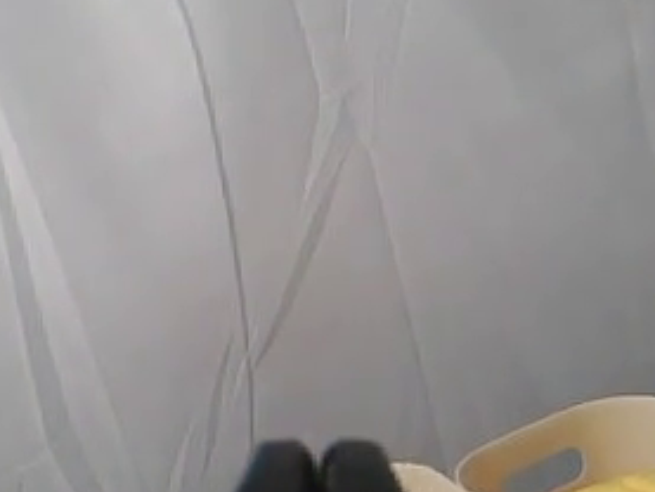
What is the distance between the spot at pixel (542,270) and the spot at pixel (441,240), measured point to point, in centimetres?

It's about 9.9 centimetres.

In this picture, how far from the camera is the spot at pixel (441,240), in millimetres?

Its depth is about 983 millimetres.

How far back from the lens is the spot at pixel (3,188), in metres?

I'd say 0.886 metres.

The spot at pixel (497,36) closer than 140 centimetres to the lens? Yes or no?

yes

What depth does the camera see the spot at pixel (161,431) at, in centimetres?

Depth: 95.0 centimetres.

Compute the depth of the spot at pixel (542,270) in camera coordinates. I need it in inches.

Roughly 39.9 inches.

